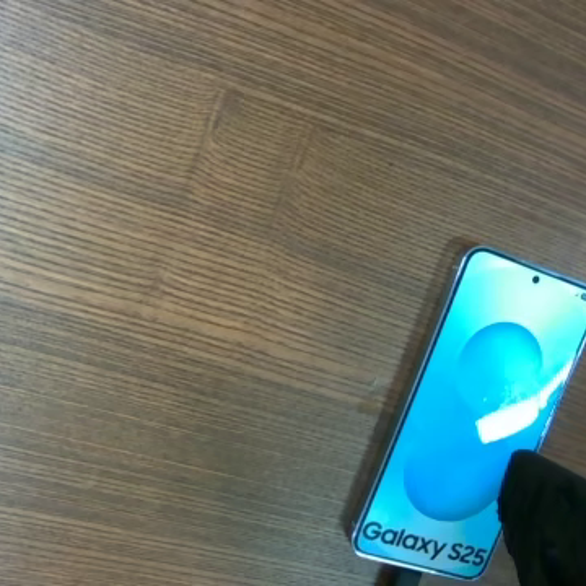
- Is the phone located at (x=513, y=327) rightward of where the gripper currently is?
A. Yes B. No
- A. Yes
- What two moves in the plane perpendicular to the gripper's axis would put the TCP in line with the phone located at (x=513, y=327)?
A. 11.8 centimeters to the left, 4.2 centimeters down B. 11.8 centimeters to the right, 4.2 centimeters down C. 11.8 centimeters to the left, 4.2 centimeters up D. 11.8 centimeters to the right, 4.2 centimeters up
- B. 11.8 centimeters to the right, 4.2 centimeters down
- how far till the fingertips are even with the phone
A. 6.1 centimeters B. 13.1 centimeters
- B. 13.1 centimeters
